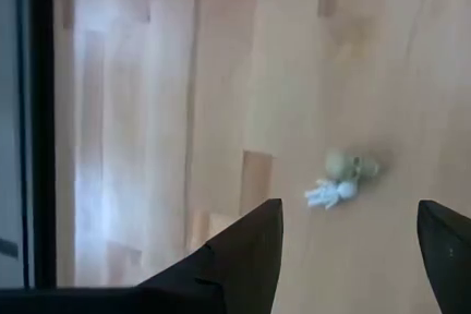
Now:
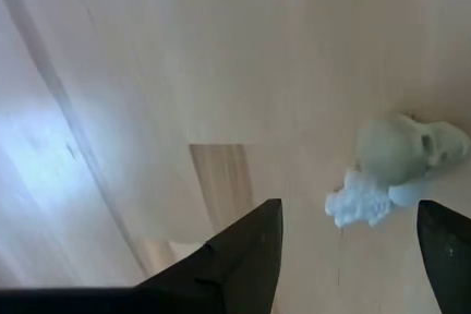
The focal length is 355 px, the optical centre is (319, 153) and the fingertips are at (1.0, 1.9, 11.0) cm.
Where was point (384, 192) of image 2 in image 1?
[336, 188]
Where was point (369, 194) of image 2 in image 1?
[328, 188]
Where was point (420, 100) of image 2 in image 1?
[360, 142]
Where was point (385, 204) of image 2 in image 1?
[335, 195]
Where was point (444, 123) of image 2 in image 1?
[367, 155]
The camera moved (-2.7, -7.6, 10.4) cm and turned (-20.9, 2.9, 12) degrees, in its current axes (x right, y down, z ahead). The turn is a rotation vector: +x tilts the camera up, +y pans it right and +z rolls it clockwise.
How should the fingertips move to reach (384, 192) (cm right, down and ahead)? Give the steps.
In image 1: (336, 188)
Lens distortion: small
Without the rotation = (336, 188) rotated by (20.9, -2.9, -12) degrees = (311, 55)
Disparity in y = 55 - 192 = -137 px
Pixels from centre = 55 - 153 = -98 px
Depth = (focal length * move down - pixels from centre * move ahead) / disparity = (355 * (-7.6) - (-98) * 10.4) / (-137) = (-2698 - (-1019.2)) / (-137) = -1678.8 / (-137) = 12.3 cm
Right of the camera = (x - centre x) * depth / focal length = (384 - 319) * 12.3 / 355 = 2.3 cm
Down from the camera = (y - centre y) * depth / focal length = (192 - 153) * 12.3 / 355 = 1.4 cm
From the fingertips = (right, down, depth) - fingertips = (2.3, 1.4, 12.3) - (1.0, 1.9, 11.0) = (1.3, -0.5, 1.3) cm
Between the fingers? maybe
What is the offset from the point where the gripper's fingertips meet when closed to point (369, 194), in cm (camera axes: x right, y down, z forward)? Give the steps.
In image 1: (328, 188)
Lens distortion: small
Without the rotation = (328, 188) rotated by (20.9, -2.9, -12) degrees = (303, 56)
Disparity in y = 56 - 194 = -138 px
Pixels from centre = 56 - 153 = -97 px
Depth = (focal length * move down - pixels from centre * move ahead) / disparity = (355 * (-7.6) - (-97) * 10.4) / (-138) = (-2698 - (-1008.8)) / (-138) = -1689.2 / (-138) = 12.2 cm
Right of the camera = (x - centre x) * depth / focal length = (369 - 319) * 12.2 / 355 = 1.7 cm
Down from the camera = (y - centre y) * depth / focal length = (194 - 153) * 12.2 / 355 = 1.4 cm
From the fingertips = (right, down, depth) - fingertips = (1.7, 1.4, 12.2) - (1.0, 1.9, 11.0) = (0.7, -0.5, 1.2) cm
Between the fingers? maybe
